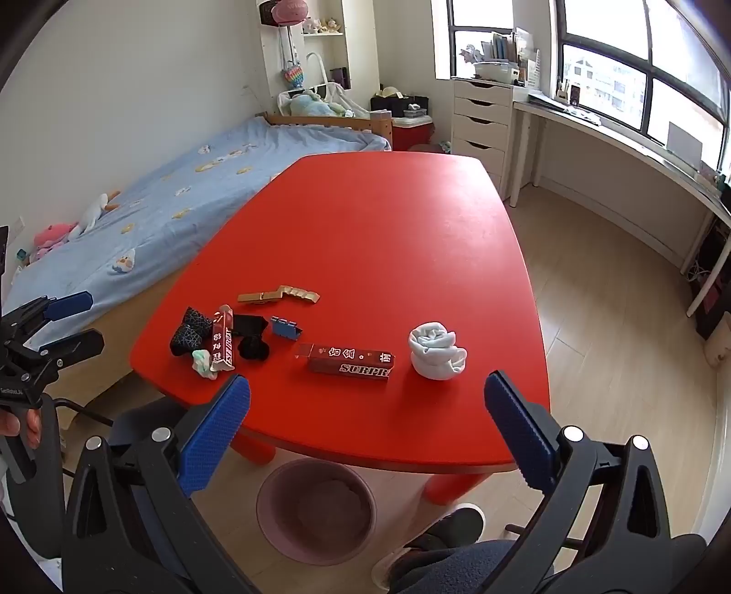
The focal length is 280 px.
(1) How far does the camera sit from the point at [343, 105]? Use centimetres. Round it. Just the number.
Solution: 163
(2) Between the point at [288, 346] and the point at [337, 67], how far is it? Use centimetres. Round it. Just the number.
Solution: 227
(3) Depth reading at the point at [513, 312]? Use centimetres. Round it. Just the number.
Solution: 30
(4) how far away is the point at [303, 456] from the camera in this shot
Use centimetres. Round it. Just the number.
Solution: 62
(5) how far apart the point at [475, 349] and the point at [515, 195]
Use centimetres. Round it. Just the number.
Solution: 146
